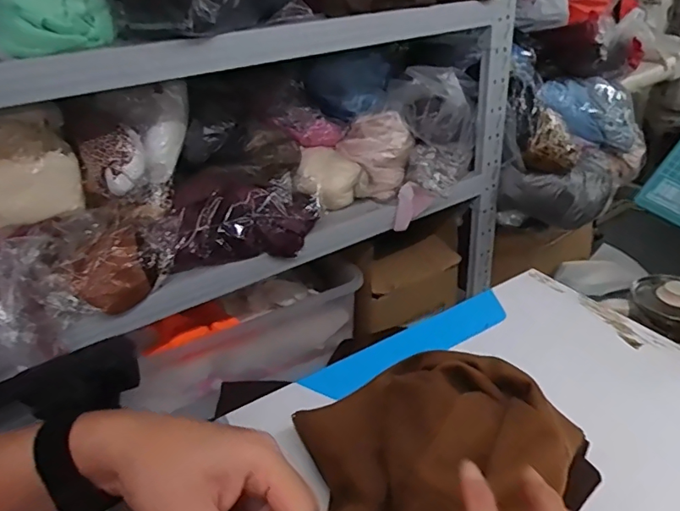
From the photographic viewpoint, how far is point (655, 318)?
84.9cm

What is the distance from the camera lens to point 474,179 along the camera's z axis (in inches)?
55.88

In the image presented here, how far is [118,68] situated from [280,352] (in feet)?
2.628

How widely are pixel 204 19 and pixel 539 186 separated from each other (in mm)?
1004

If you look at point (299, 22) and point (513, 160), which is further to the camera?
point (513, 160)

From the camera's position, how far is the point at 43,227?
940 millimetres

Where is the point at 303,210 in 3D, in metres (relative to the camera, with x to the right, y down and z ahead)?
(-0.083, -0.103, 1.115)

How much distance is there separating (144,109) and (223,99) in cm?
18.6

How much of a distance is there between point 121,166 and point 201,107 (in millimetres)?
252

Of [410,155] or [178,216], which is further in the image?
[410,155]

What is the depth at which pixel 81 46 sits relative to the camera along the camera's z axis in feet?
2.635

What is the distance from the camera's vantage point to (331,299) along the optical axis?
1.342 metres

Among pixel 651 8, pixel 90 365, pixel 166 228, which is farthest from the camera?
pixel 651 8

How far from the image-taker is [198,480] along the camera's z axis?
0.872 ft

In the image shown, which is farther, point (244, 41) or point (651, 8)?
point (651, 8)

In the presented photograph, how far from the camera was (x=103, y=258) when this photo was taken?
0.930 meters

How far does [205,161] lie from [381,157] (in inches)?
16.98

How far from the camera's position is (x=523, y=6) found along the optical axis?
1.493 metres

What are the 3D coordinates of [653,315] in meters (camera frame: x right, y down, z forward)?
(0.542, 0.105, 0.851)

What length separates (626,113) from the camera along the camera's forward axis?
5.080ft

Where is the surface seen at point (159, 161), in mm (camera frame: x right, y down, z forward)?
(-374, -195, 1020)

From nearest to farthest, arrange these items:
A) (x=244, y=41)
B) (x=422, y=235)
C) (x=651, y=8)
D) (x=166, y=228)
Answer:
1. (x=244, y=41)
2. (x=166, y=228)
3. (x=422, y=235)
4. (x=651, y=8)

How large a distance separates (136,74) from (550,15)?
51.83 inches
